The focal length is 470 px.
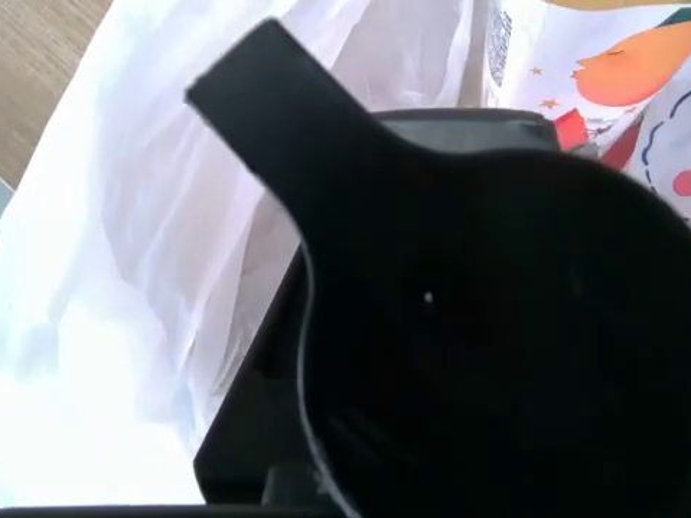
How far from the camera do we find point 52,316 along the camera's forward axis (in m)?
0.162

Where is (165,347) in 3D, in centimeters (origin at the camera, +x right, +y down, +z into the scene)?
(-7.4, 3.7, 19.9)

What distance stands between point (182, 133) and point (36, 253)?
0.063 m

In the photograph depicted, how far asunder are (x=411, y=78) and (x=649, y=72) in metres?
0.126

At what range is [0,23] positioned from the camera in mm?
315

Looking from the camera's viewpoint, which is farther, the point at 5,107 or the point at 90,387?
the point at 5,107

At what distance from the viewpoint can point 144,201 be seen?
17.5 cm

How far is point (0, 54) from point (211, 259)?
0.227 metres

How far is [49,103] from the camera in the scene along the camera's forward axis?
293mm

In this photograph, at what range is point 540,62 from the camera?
0.426ft

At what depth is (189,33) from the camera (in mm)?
159

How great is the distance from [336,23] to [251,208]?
9.1cm

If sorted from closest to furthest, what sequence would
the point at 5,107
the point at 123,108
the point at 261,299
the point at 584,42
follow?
the point at 584,42 < the point at 123,108 < the point at 261,299 < the point at 5,107

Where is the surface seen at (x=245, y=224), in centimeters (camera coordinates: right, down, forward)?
(-4.7, -1.7, 22.8)

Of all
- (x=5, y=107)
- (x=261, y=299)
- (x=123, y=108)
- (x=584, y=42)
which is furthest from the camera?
(x=5, y=107)

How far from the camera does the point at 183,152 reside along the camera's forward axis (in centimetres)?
18.2

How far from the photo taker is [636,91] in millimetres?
135

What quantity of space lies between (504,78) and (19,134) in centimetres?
28.6

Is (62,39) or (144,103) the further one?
(62,39)

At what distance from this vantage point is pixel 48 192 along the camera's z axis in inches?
5.94

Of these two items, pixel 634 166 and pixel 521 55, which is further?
pixel 634 166

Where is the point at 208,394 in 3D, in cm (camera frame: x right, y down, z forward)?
(-6.2, 6.1, 21.6)

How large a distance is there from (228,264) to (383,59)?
125 millimetres
